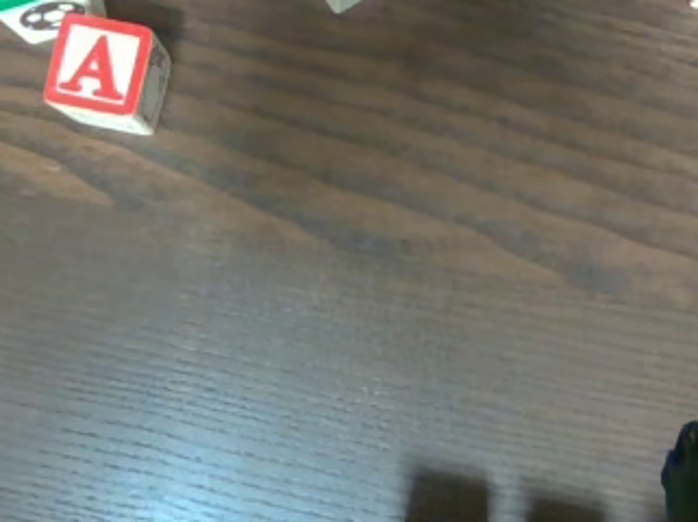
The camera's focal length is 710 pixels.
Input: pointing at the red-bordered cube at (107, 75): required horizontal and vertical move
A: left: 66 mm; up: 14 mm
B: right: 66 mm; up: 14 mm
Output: A
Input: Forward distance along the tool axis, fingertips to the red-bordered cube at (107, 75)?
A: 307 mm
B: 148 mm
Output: B
